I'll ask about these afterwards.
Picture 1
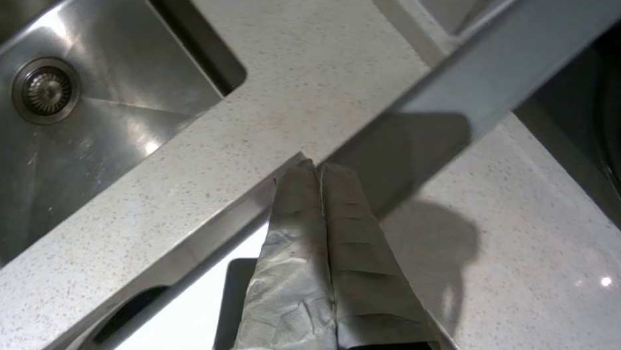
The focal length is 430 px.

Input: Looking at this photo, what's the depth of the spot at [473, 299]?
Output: 0.434 m
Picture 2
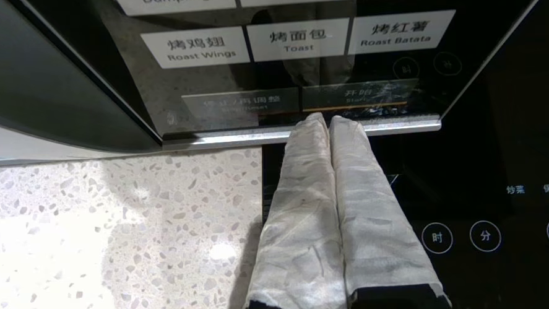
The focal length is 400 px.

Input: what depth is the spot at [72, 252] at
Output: 0.177 m
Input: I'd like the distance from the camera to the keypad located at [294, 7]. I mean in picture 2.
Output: 0.081 m
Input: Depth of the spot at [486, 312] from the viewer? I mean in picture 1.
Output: 0.433 m
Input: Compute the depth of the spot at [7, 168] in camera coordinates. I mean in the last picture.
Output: 0.192 m
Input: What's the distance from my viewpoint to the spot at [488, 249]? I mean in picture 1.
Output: 0.441 m
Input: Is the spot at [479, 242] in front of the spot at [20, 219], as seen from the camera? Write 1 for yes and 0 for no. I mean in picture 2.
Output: 1
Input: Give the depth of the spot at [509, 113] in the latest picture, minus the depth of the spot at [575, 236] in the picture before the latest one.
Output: -0.270 m
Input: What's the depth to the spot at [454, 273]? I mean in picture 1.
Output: 0.437 m
